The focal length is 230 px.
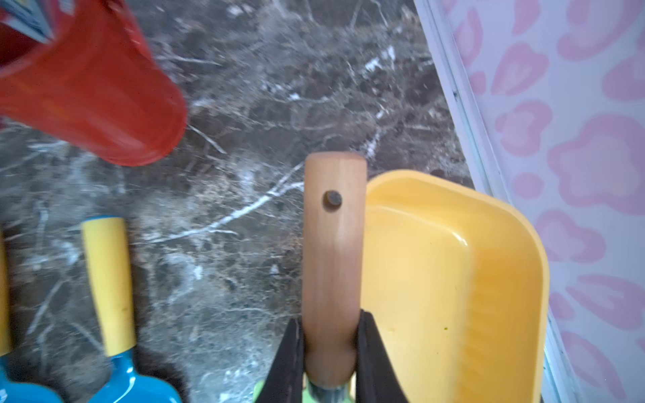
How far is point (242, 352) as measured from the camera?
19.9 cm

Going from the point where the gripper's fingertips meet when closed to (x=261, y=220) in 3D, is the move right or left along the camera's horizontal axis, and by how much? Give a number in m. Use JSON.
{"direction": "left", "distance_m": 0.061}

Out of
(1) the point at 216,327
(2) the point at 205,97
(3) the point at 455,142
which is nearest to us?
(1) the point at 216,327

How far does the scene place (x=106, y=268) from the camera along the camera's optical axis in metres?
0.18

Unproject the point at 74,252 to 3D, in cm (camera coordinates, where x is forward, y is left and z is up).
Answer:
(19.4, 21.2, -4.0)

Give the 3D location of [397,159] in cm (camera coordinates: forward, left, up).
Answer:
(24.2, -8.4, 4.3)

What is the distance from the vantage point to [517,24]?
0.26 meters

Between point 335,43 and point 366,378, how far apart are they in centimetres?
28.4

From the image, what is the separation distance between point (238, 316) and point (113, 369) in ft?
0.32

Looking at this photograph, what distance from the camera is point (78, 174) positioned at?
20.3 cm

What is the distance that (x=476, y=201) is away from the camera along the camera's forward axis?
0.586 feet

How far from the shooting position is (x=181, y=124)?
0.21 metres

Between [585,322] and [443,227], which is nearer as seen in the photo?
[443,227]

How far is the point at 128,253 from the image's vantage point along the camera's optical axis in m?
0.20

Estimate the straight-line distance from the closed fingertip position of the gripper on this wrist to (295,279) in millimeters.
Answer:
123

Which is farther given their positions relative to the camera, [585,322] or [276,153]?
[585,322]

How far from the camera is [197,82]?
22.7 cm

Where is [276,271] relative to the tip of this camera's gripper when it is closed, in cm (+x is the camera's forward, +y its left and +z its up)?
(11.7, 4.5, -1.0)

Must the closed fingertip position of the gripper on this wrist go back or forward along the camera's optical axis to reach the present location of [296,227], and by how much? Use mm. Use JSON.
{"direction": "forward", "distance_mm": 125}

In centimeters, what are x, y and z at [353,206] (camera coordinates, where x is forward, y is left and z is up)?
(7.7, -1.1, -0.1)

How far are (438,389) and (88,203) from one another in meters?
0.36

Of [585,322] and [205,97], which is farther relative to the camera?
[585,322]

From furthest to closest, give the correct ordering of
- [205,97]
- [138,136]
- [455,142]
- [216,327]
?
[455,142]
[205,97]
[216,327]
[138,136]

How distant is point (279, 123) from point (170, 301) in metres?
0.18

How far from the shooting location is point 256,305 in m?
0.21

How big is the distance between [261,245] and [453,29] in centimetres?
39.7

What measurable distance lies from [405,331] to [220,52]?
1.056 ft
